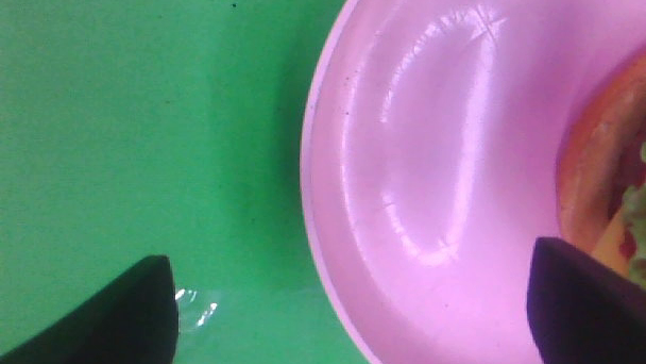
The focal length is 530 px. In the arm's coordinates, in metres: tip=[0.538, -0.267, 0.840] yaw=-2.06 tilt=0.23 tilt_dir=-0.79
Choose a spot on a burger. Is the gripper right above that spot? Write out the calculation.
Burger: at (619, 155)
Where the gripper would land: (323, 214)
Gap right in the picture ≈ 0.101 m
Gap up in the picture ≈ 0.021 m
Picture right, in the arm's axes = (cos(yaw), sin(yaw)) = (cos(-2.06), sin(-2.06)) = (-0.470, -0.883)
Picture up, in the arm's axes = (-sin(yaw), cos(yaw)) = (0.883, -0.470)
Move = gap right × picture right + gap up × picture up = 0.101 × (-0.470, -0.883) + 0.021 × (0.883, -0.470) = (-0.029, -0.099) m
Target = tip + move = (0.538, -0.267) + (-0.029, -0.099) = (0.509, -0.366) m
Length of the move = √((-0.029)² + (-0.099)²) = 0.103 m
Lined up (within 0.02 m)? 0.103 ≥ 0.02, so no
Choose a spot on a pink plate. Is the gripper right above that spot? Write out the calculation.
Pink plate: at (475, 37)
Where the gripper would land: (323, 214)
Gap right in the picture ≈ 0.052 m
Gap up in the picture ≈ 0.060 m
Picture right, in the arm's axes = (cos(yaw), sin(yaw)) = (cos(-2.06), sin(-2.06)) = (-0.470, -0.883)
Picture up, in the arm's axes = (-sin(yaw), cos(yaw)) = (0.883, -0.470)
Move = gap right × picture right + gap up × picture up = 0.052 × (-0.470, -0.883) + 0.060 × (0.883, -0.470) = (0.029, -0.074) m
Target = tip + move = (0.538, -0.267) + (0.029, -0.074) = (0.567, -0.341) m
Length of the move = √(0.029² + (-0.074)²) = 0.079 m
Lined up (within 0.02 m)? 0.079 ≥ 0.02, so no
